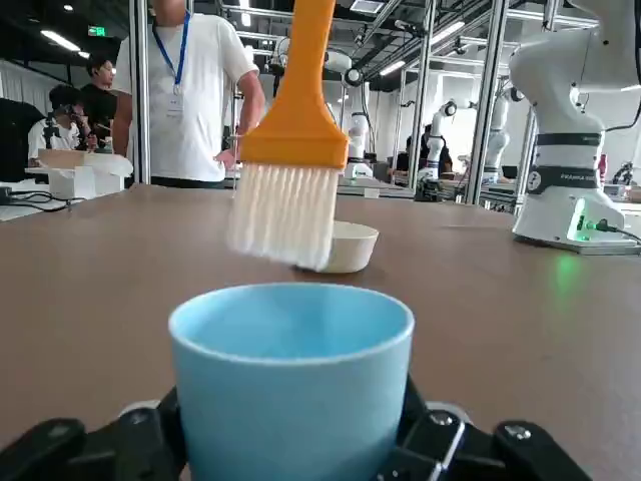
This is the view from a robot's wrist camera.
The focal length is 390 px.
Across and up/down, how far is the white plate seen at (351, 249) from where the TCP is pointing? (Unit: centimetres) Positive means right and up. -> (3.6, 1.0)
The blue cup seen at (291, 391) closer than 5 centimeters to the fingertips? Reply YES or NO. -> NO.
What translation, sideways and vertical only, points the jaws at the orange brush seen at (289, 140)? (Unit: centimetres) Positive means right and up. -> (-0.7, 9.5)
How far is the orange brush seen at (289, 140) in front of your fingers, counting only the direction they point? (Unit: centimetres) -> 3.6
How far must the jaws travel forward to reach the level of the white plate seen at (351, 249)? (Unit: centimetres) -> 29.5
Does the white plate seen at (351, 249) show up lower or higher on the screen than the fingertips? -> Higher.
